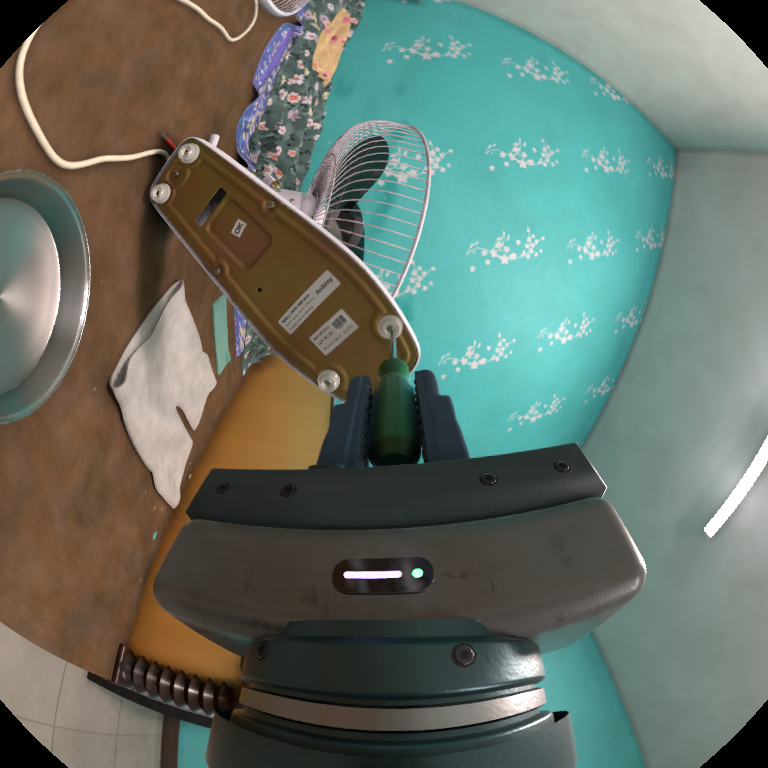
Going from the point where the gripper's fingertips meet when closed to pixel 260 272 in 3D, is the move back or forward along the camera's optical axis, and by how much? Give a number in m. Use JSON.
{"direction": "forward", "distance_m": 0.100}

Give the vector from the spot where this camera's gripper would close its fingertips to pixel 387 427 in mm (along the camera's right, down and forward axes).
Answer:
(-4, 14, -47)

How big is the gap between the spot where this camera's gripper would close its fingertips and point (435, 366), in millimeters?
1361

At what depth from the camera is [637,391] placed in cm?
152.1

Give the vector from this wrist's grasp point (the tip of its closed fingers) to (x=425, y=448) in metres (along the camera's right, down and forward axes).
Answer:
(0.010, 0.021, -0.058)

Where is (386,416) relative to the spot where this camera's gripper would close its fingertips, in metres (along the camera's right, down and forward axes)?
(-0.004, 0.011, -0.041)

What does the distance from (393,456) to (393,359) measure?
80mm

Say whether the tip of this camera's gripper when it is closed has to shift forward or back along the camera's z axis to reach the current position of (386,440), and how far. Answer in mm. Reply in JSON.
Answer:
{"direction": "back", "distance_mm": 52}

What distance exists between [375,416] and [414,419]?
1.7 cm

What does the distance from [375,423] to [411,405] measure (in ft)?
0.08

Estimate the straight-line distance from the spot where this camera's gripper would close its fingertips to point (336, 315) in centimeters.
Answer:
14.7

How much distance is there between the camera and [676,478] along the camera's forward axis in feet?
3.62

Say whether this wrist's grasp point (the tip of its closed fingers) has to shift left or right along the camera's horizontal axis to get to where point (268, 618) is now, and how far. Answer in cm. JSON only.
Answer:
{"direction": "left", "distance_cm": 2.6}

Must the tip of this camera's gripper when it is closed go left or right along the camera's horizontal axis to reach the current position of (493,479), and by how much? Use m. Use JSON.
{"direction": "right", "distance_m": 0.021}

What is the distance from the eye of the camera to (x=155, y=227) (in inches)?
9.87

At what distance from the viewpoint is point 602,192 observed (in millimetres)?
1105

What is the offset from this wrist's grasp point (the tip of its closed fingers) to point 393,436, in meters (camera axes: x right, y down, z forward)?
(-0.002, 0.017, -0.052)

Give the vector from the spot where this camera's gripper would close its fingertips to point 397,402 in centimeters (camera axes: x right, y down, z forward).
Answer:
(0.1, 0.6, -3.1)

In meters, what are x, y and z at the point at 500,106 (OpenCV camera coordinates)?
(0.544, -1.296, 0.893)

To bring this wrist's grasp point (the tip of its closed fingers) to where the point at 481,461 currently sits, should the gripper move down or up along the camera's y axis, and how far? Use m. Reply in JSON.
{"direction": "down", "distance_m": 0.017}
